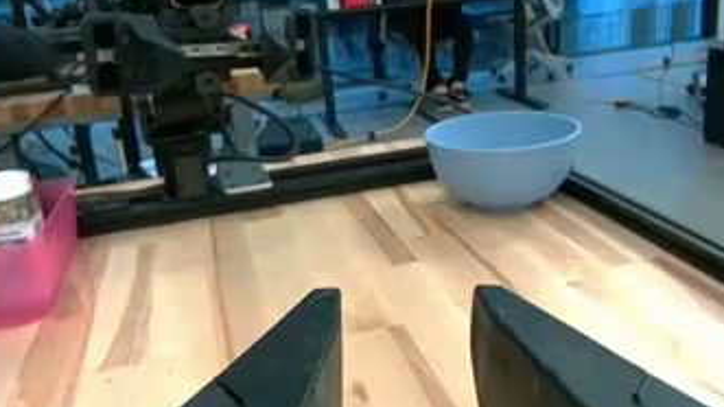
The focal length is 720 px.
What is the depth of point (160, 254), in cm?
66.3
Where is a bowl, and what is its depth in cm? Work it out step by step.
Position in the image: (519, 154)
Opposite edges: (431, 161), (571, 161)
Apparent span = 571 - 431 = 140 px
True span ≈ 12.8 cm
Depth = focal length × true span / apparent span = 720 × 12.8 / 140 = 65.8 cm
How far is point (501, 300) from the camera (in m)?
0.103
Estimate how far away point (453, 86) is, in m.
4.667
